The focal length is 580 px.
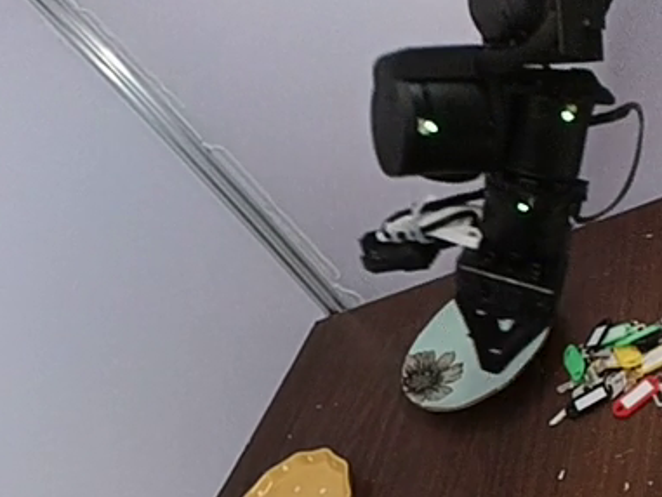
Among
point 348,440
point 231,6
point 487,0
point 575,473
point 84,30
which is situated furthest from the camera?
point 84,30

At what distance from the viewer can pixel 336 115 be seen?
828mm

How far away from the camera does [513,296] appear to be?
0.337 meters

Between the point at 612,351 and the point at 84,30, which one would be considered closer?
the point at 612,351

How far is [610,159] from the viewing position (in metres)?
0.669

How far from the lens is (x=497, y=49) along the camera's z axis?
0.297 m

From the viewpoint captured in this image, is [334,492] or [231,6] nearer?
[334,492]

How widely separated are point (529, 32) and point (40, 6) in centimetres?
85.4

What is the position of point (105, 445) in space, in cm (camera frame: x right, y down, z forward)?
(-29.5, 25.5, 69.3)

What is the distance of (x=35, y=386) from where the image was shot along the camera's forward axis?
2.162 ft

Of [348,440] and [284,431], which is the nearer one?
[348,440]

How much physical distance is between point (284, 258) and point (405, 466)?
0.511m

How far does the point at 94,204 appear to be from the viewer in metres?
0.812

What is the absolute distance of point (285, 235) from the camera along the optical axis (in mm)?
1005

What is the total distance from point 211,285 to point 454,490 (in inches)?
20.76

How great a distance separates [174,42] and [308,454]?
627mm

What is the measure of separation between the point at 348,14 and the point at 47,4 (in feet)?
1.670

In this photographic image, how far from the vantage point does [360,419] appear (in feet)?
2.321

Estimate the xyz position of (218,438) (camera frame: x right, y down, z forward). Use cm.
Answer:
(-16.5, 27.9, 81.6)

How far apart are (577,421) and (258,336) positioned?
57.0cm

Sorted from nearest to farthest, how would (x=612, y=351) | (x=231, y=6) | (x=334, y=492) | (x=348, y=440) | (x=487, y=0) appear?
(x=487, y=0) < (x=612, y=351) < (x=334, y=492) < (x=348, y=440) < (x=231, y=6)

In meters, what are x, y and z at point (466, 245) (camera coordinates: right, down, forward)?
(0.086, -0.003, 0.364)

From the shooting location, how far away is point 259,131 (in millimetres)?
898
